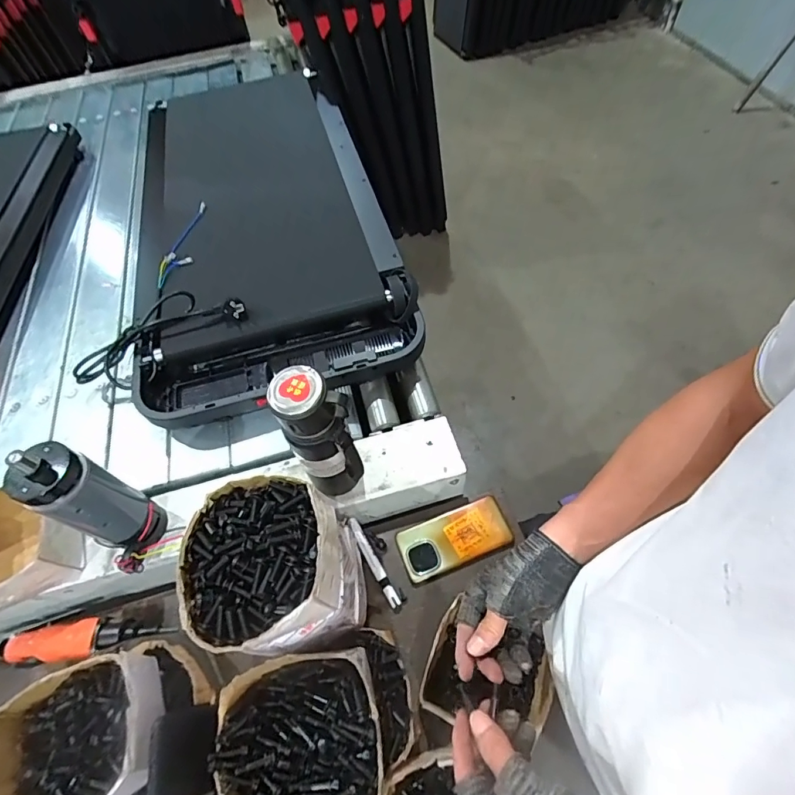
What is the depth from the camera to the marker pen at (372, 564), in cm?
66.0
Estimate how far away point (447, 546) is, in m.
0.662
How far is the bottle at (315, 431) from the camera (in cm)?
56.5
